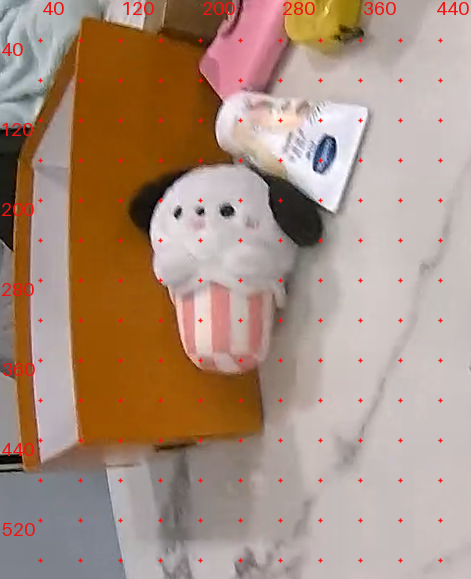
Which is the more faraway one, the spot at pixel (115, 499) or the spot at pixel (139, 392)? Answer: spot at pixel (115, 499)
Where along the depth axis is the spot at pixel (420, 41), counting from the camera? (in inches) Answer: 10.7
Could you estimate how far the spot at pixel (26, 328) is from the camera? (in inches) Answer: 20.6
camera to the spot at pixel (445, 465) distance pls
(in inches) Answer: 9.6
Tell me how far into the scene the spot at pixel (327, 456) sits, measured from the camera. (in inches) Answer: 12.3
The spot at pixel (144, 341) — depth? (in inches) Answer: 13.5
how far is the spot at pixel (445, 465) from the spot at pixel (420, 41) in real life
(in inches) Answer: 8.0
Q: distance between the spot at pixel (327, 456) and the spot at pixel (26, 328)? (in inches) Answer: 12.7
